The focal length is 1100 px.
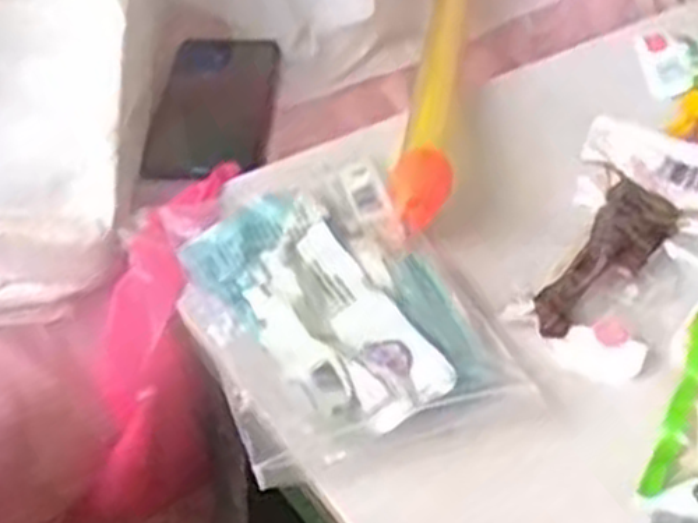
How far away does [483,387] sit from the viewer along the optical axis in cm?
51.9

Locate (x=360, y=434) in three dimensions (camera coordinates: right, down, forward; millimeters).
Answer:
(5, 78, 497)

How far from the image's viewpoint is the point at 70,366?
59.8cm

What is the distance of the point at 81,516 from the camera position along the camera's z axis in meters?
0.676

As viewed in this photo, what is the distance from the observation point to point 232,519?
0.710 m

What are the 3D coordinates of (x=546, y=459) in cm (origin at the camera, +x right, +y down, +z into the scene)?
(8.9, 9.0, 50.3)

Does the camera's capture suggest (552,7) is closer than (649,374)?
No

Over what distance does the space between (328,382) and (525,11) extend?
0.439m

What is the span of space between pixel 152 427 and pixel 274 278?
0.141 meters

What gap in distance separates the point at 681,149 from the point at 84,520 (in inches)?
16.69

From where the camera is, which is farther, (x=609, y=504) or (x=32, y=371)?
(x=32, y=371)

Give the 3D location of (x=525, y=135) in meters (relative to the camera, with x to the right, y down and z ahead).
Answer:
(0.107, -0.077, 0.676)

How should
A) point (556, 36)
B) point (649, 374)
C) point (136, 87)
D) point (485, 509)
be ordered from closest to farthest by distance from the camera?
point (485, 509) < point (649, 374) < point (136, 87) < point (556, 36)

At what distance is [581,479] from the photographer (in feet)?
1.624

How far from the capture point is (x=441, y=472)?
49.3 cm

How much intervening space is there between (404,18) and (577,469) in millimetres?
417

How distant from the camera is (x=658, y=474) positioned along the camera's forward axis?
50.0cm

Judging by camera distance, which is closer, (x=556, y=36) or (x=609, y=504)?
(x=609, y=504)

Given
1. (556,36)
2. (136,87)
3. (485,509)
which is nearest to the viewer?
(485,509)

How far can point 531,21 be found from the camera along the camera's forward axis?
83.4cm

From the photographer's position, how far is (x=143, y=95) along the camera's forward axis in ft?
2.270

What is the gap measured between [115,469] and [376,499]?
8.88 inches

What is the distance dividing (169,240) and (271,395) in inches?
5.27
